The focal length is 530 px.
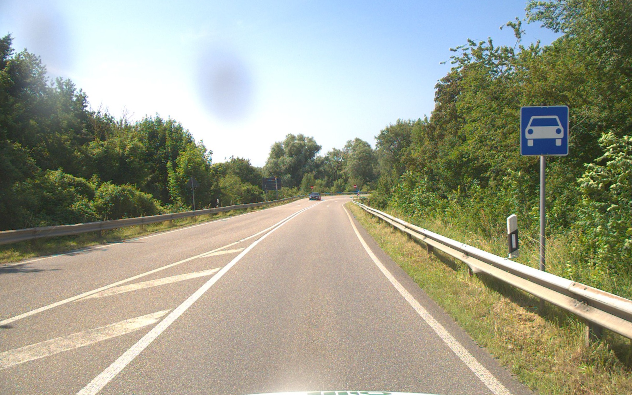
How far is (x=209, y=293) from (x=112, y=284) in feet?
6.28

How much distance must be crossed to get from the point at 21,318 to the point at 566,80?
62.7ft

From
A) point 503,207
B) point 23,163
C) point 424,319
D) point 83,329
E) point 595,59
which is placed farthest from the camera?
point 23,163

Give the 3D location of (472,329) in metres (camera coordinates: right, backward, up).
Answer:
(1.79, -6.27, -1.52)

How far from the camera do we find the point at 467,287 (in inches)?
342

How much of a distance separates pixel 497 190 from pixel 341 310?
2350cm

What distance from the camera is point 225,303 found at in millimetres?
7659

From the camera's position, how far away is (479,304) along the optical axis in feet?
23.5

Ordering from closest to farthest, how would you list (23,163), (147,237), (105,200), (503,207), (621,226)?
1. (621,226)
2. (503,207)
3. (147,237)
4. (23,163)
5. (105,200)

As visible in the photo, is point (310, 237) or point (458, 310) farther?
point (310, 237)

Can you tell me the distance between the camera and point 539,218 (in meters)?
20.5

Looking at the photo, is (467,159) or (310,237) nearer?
(310,237)

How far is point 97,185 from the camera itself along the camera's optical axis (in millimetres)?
33449

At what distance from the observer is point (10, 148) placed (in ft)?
64.4

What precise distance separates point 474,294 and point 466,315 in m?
1.48

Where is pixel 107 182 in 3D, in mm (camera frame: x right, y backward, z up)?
(-15795, -39276, 828)

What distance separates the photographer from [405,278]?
10193mm

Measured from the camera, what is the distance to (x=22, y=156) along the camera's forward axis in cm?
2202

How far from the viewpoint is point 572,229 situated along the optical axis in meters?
12.3

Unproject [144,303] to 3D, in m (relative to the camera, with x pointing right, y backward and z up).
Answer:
(-2.55, -7.66, -1.50)

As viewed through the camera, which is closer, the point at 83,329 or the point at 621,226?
the point at 83,329

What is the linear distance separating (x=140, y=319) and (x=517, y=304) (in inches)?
199

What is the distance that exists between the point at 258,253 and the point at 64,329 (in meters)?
8.35
